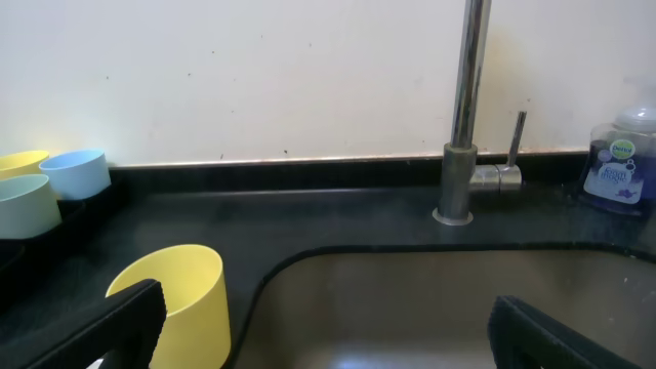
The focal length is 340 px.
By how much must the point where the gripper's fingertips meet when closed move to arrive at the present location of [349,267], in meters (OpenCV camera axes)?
(0.025, 0.060, 0.285)

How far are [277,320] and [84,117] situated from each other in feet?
1.368

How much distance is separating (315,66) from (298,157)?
0.132 m

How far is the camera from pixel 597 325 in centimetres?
35.4

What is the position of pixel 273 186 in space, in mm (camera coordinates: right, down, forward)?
(-81, -3, 510)

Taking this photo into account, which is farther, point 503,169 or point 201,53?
point 201,53

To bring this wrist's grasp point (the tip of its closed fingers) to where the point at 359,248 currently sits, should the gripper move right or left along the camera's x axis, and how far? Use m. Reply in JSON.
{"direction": "right", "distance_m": 0.037}

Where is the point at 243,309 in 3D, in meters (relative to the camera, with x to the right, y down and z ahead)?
(-0.077, 0.112, 0.310)

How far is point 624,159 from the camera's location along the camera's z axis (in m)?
0.396

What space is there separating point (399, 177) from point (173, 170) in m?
0.338

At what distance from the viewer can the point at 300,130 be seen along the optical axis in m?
0.483

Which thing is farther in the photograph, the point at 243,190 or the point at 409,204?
the point at 243,190

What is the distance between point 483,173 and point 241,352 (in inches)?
12.59

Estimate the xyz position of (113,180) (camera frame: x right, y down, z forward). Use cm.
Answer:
(-32.5, -1.0, 50.7)

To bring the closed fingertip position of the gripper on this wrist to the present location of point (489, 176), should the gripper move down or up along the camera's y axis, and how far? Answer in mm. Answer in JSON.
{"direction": "up", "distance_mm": 43}

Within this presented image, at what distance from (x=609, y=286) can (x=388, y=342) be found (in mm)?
253

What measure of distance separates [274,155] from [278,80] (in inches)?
4.26

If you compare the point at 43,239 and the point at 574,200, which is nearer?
the point at 43,239

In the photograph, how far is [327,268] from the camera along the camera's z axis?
1.250ft

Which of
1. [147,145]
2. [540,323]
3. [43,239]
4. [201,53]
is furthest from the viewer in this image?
[147,145]

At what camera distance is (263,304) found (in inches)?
12.75

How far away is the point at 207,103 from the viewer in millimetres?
472

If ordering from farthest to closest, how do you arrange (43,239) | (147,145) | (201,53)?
1. (147,145)
2. (201,53)
3. (43,239)

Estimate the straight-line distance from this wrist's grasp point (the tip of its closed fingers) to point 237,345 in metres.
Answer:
0.214

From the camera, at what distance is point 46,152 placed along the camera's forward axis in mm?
514

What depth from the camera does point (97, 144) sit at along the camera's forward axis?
50.7 centimetres

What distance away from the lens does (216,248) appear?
0.394 m
